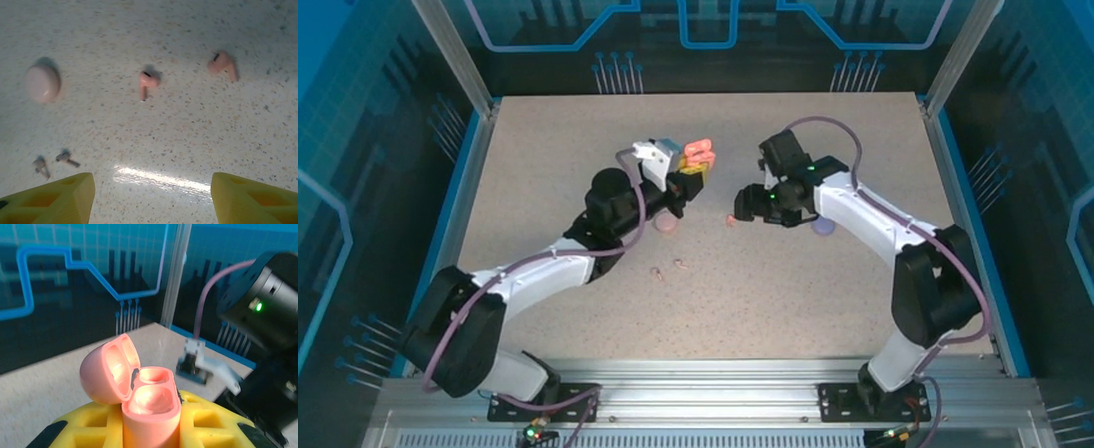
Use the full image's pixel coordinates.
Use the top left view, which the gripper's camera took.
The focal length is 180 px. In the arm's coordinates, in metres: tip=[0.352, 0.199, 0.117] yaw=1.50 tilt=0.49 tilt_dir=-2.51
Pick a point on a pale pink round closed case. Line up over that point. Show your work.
Pale pink round closed case: at (41, 82)
Going straight down, the gripper lands at: (184, 137)
Gap right in the picture ≈ -0.173 m
Gap up in the picture ≈ 0.062 m
Picture right, in the arm's axes = (cos(yaw), sin(yaw)) = (cos(1.50), sin(1.50)) = (0.071, 0.997)
Picture up, in the arm's axes = (-sin(yaw), cos(yaw)) = (-0.997, 0.071)
Move = gap right × picture right + gap up × picture up = -0.173 × (0.071, 0.997) + 0.062 × (-0.997, 0.071) = (-0.074, -0.168) m
Target = tip + move = (0.352, 0.199) + (-0.074, -0.168) = (0.278, 0.031) m
Distance to move = √((-0.074)² + (-0.168)²) = 0.184 m
Already lined up (within 0.02 m)? 0.184 ≥ 0.02, so no
